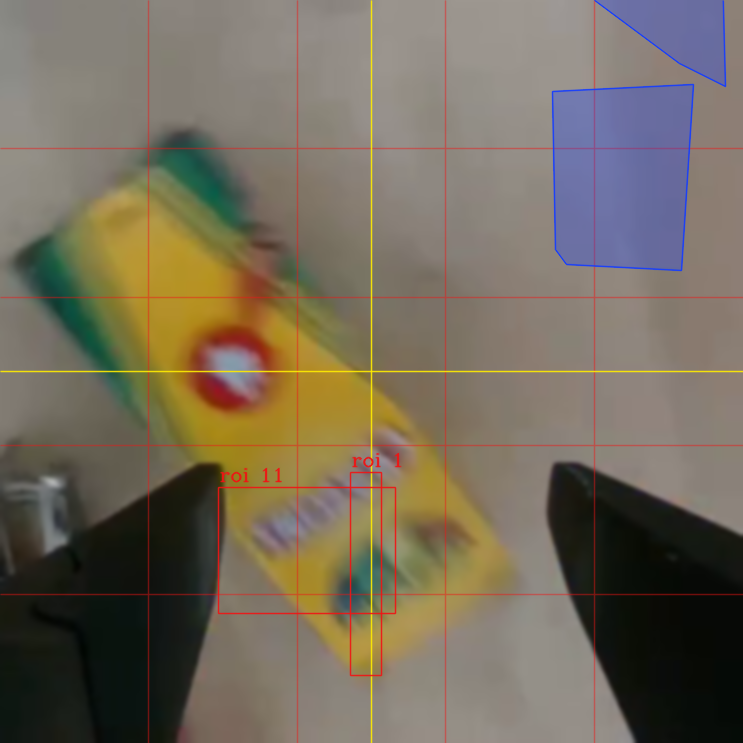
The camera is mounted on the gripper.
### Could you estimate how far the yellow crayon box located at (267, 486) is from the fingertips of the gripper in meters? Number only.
0.022

